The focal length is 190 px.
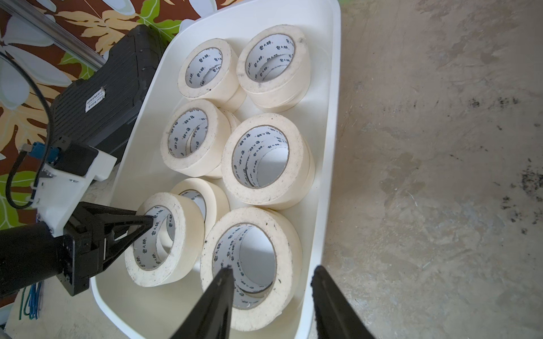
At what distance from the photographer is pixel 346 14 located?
352mm

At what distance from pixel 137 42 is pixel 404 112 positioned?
57.4cm

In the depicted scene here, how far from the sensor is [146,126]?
34.1cm

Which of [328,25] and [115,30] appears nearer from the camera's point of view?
[328,25]

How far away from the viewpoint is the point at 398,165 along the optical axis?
0.250 meters

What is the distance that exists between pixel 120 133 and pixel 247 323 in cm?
41.8

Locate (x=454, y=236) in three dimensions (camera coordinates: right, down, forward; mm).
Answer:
(205, 69, 211)

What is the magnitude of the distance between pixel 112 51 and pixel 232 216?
0.550 m

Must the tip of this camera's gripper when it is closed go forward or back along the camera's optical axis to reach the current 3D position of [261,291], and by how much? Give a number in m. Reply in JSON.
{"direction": "forward", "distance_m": 0.134}

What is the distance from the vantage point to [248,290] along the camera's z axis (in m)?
0.238

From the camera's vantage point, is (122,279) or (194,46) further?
(194,46)

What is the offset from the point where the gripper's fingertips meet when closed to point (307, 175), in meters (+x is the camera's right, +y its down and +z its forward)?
(0.049, -0.043, 0.158)

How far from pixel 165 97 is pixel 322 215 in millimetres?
358

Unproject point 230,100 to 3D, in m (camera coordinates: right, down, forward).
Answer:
(-0.072, -0.117, 0.351)

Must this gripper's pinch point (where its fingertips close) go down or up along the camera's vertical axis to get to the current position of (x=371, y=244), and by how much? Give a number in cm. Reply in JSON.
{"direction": "down", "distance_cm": 3.7}

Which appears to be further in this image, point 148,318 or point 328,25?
point 328,25

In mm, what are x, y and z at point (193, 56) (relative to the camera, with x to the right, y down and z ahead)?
(-145, -197, 357)

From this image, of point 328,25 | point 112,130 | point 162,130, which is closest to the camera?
point 328,25

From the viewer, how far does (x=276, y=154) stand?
1.050ft

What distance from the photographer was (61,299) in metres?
0.407

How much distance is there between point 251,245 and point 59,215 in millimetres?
220

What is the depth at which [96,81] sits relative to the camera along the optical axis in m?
0.473

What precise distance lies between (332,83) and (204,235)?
252 millimetres

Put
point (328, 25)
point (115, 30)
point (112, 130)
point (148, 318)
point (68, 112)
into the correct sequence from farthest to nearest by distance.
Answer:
point (115, 30) > point (68, 112) > point (112, 130) > point (328, 25) > point (148, 318)

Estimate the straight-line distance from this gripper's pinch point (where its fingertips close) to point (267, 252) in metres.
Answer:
0.192

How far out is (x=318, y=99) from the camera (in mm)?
317

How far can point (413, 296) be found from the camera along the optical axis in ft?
0.685
